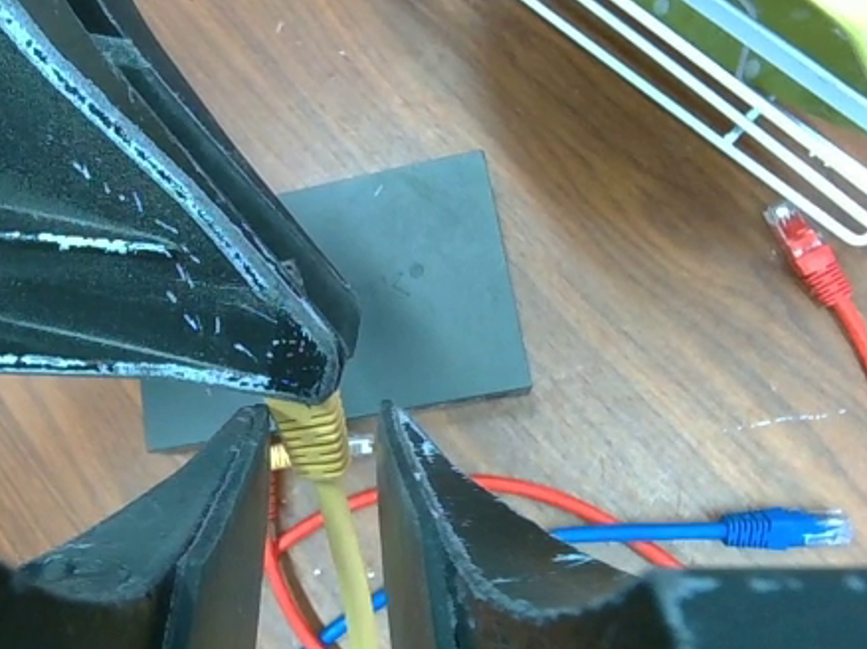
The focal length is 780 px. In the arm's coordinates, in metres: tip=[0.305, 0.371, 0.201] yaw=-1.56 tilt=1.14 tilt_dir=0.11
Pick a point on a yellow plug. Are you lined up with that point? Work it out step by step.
Yellow plug: at (307, 420)
Spot straight below the gripper: (319, 422)
Offset right in the image ≈ -0.002 m
Offset up in the image ≈ 0.001 m
Image right, in the arm's axes = (cos(yaw), sin(yaw)) = (cos(-1.56), sin(-1.56)) = (0.011, -1.000)
Image up, in the arm's axes = (-sin(yaw), cos(yaw)) = (1.000, 0.011)
Move = offset right · image right + offset up · image up = -0.002 · (0.011, -1.000) + 0.001 · (1.000, 0.011) = (0.001, 0.002) m
Goal = tip + move = (0.305, 0.371) + (0.001, 0.002) = (0.306, 0.373) m
Distance to move = √(0.001² + 0.002²) = 0.002 m
Lined up (within 0.02 m)? 0.002 < 0.02, so yes
